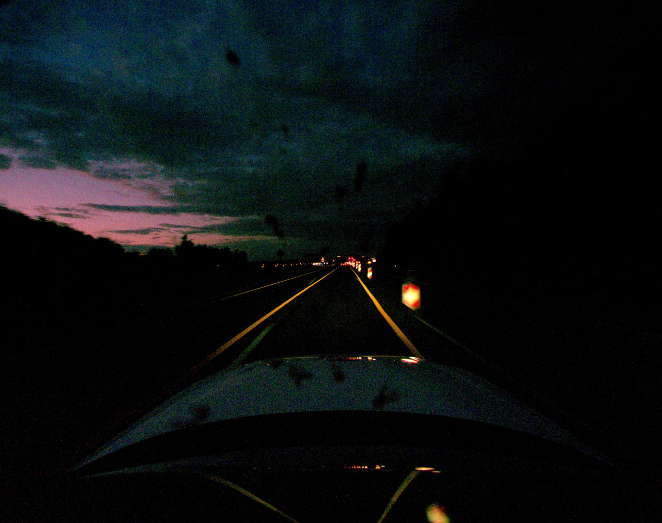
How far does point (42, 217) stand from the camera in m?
45.1

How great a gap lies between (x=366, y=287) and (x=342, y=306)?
6.09 meters

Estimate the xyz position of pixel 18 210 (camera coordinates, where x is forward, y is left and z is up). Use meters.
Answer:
(40.78, 52.26, 8.10)

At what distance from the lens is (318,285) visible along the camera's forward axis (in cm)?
1610

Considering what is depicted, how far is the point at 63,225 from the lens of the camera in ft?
153

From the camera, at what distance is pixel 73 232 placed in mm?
48890

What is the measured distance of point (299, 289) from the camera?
13606 mm

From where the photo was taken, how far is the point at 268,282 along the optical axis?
1879cm

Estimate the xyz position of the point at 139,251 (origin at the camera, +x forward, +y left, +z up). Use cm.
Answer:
(4163, 3302, 139)

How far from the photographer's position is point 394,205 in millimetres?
7514

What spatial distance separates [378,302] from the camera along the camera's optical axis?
907 centimetres

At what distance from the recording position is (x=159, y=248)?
4656 centimetres

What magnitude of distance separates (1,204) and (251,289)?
184 feet

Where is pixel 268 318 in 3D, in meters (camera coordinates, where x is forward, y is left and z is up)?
(6.72, 1.83, -1.56)
